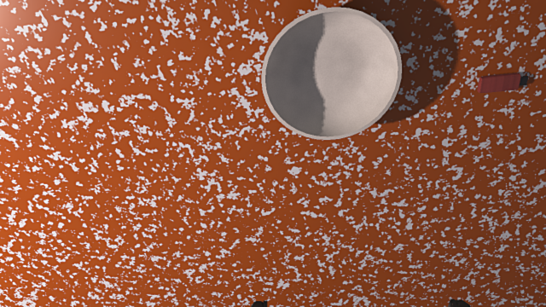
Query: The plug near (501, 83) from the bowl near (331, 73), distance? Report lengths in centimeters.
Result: Looks like 14.0 centimeters.
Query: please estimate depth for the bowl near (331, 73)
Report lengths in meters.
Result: The depth is 0.345 meters.
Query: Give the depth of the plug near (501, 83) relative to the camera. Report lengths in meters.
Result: Roughly 0.347 meters from the viewpoint.
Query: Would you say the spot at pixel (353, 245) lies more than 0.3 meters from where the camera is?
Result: yes
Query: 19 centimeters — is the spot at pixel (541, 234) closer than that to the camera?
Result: no
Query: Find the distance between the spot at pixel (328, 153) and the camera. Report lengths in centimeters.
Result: Its depth is about 39.0 centimeters.
